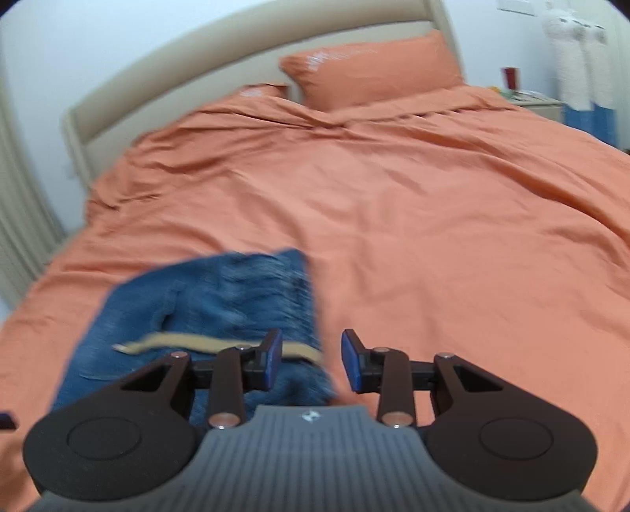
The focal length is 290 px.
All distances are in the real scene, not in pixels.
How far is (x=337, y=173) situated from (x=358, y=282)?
311 millimetres

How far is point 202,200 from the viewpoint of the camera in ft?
2.140

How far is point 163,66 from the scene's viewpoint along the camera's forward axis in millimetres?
1002

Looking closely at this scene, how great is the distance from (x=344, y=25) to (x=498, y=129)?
0.930 m

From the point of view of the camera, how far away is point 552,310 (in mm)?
191

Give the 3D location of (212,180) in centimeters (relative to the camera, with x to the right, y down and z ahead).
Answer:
(-27.1, -23.3, 75.5)

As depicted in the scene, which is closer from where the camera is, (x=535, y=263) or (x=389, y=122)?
(x=535, y=263)

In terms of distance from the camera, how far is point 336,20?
3.171 feet

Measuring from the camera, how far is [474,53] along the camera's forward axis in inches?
40.73

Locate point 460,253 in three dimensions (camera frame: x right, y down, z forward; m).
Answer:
(0.158, -0.012, 0.284)

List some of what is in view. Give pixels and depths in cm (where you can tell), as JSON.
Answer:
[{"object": "beige headboard", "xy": [236, 51], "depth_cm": 101.6}, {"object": "pants", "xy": [205, 307]}, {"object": "nightstand", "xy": [536, 104], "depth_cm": 95.8}, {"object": "orange pillow", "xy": [370, 67], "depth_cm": 87.6}]

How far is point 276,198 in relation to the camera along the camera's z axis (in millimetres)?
500

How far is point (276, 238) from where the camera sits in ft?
1.357

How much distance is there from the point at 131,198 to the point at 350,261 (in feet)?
2.857

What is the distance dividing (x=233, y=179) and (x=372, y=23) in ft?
3.444

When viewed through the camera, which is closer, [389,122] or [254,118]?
[389,122]

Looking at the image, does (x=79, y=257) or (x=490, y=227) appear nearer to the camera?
(x=490, y=227)

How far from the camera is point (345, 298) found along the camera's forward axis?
0.288 m
